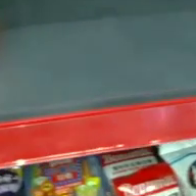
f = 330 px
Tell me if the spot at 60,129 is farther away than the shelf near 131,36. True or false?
false

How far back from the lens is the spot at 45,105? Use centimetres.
28.7 cm

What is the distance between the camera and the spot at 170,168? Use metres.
0.698 m

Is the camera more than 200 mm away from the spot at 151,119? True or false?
true

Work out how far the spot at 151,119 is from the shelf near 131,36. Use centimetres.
12.0 cm

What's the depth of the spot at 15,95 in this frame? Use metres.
0.295 m

